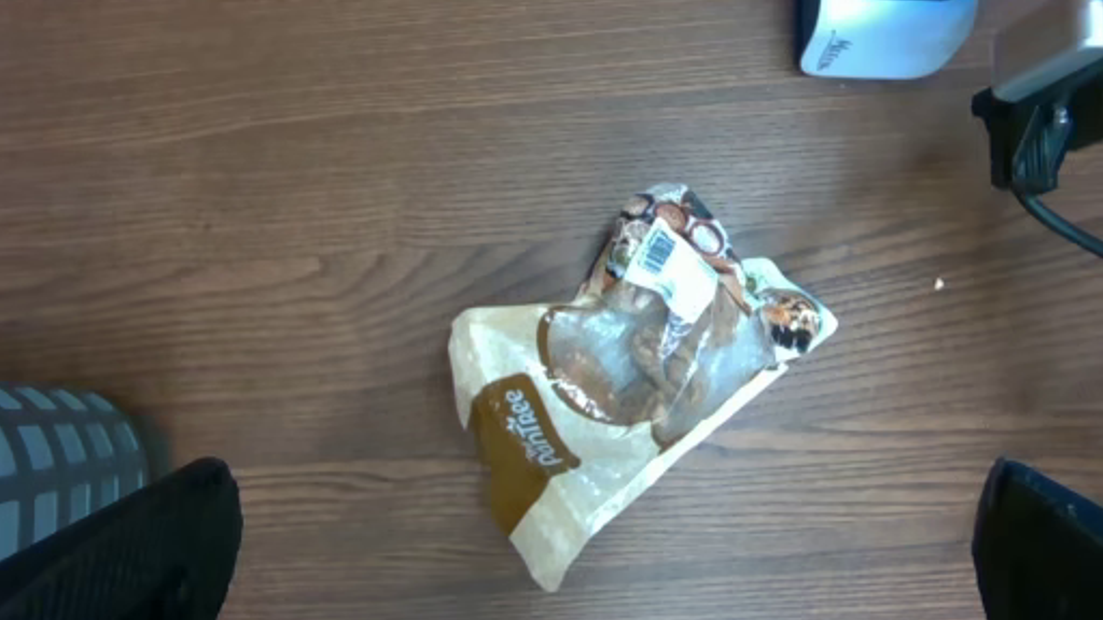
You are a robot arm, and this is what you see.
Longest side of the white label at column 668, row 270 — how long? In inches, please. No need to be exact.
About 2 in.
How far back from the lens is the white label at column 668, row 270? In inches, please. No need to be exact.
About 15 in.
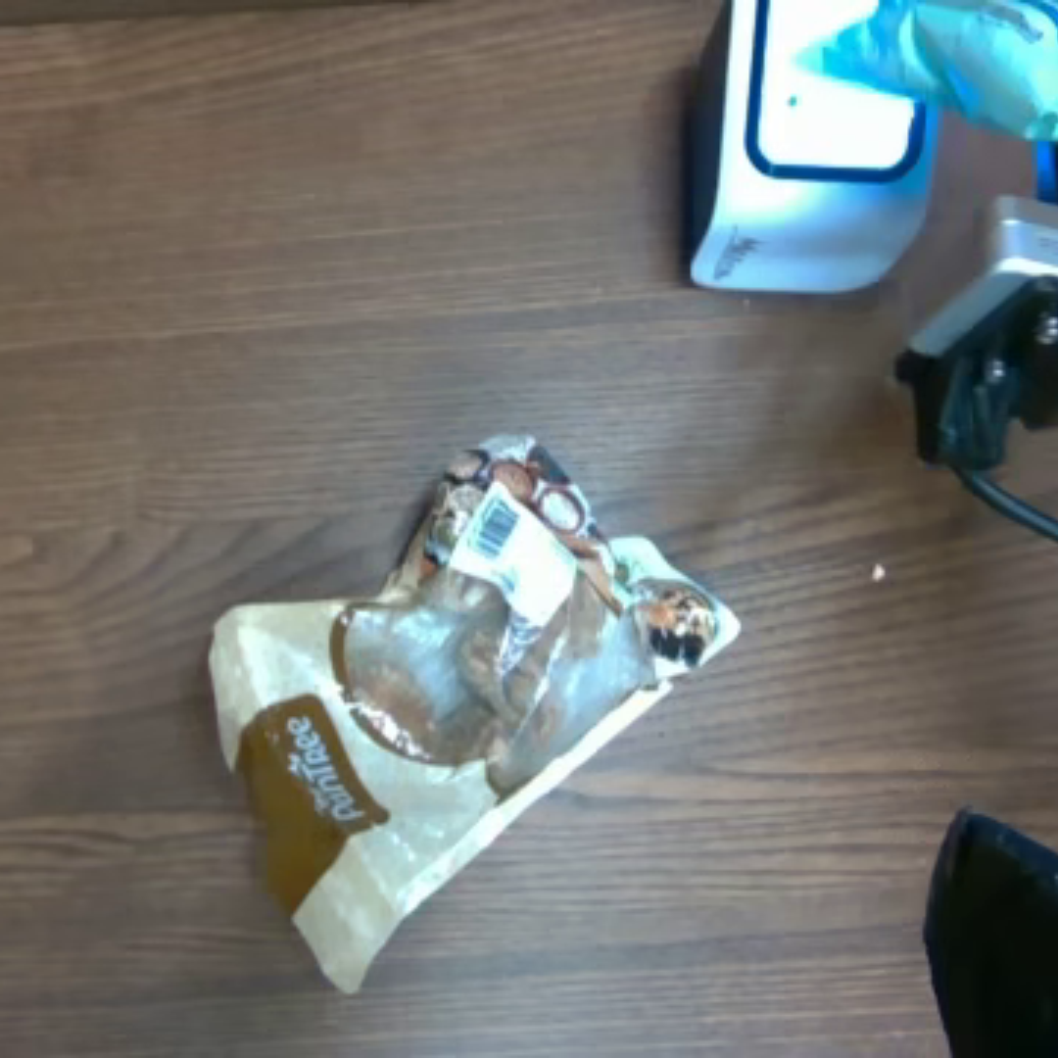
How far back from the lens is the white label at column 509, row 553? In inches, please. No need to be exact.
About 15 in.
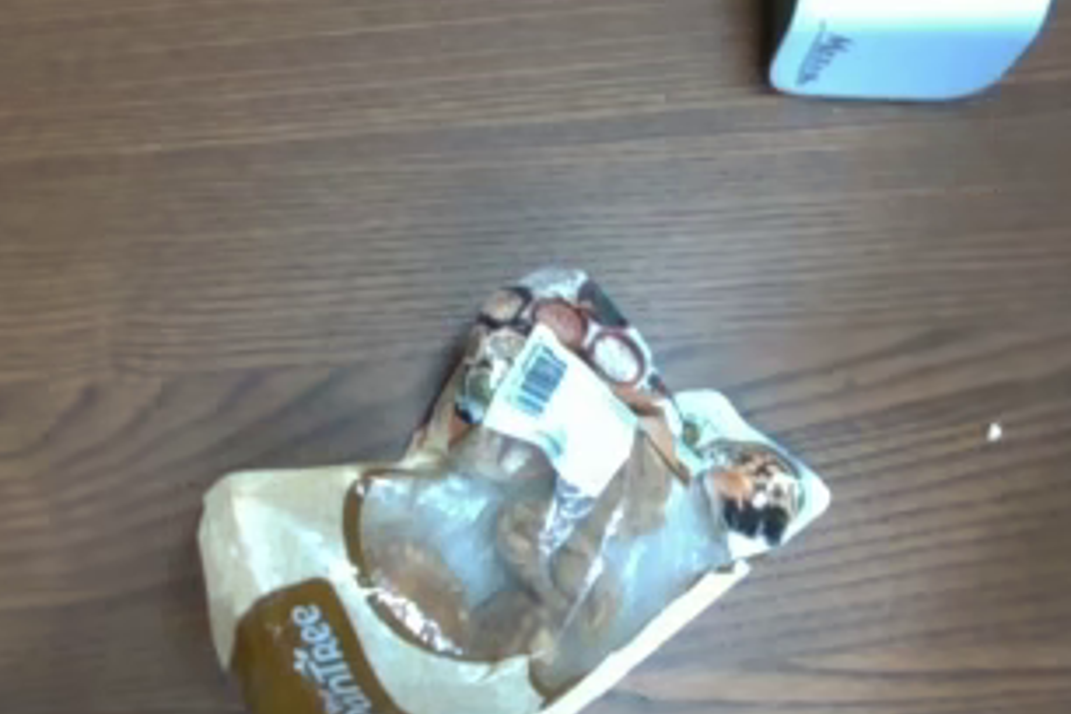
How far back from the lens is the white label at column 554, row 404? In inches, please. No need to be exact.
About 15 in.
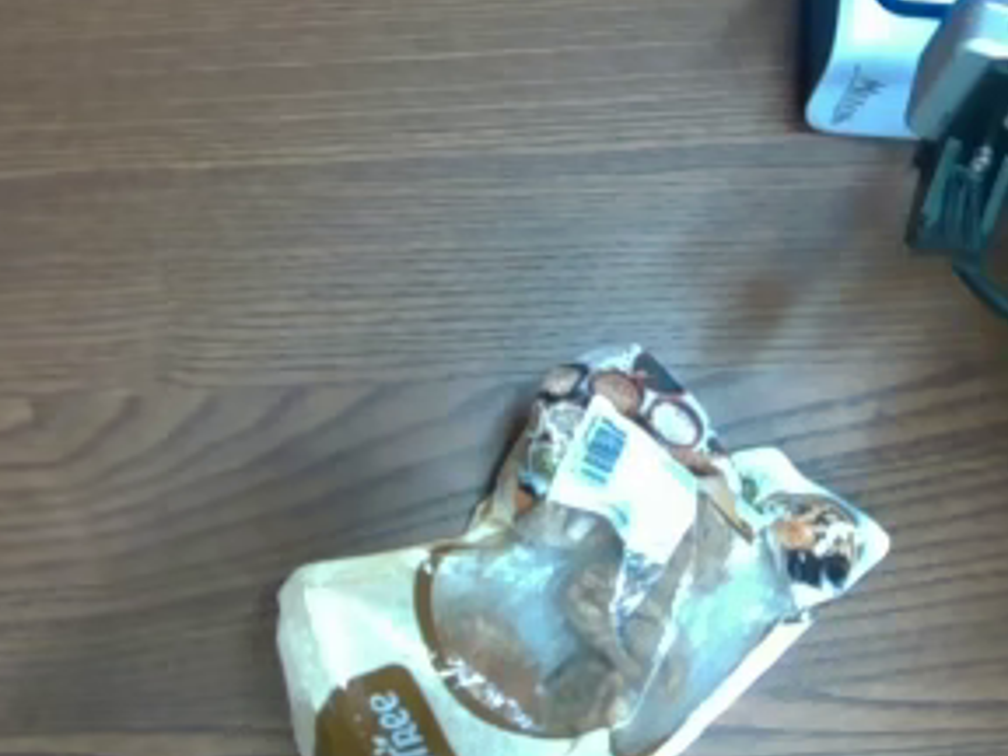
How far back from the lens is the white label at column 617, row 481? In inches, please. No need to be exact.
About 15 in.
